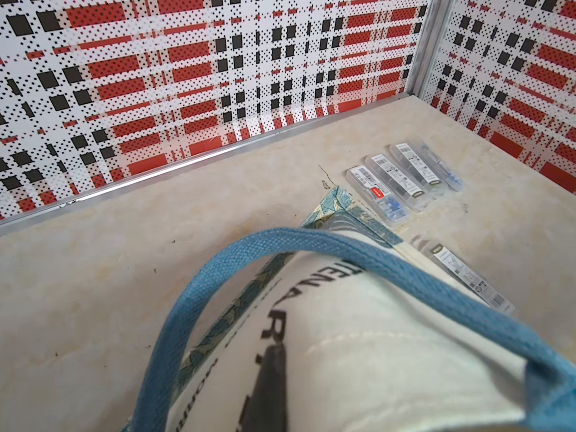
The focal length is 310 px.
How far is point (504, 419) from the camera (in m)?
0.072
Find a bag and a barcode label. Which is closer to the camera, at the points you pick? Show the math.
Bag: pixel (357, 362), depth ≈ 8.5 cm
Barcode label: pixel (393, 171), depth ≈ 55.5 cm
Comparison: 8.5 < 55.5
Answer: bag
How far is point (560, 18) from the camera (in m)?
0.542
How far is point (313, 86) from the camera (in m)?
0.684
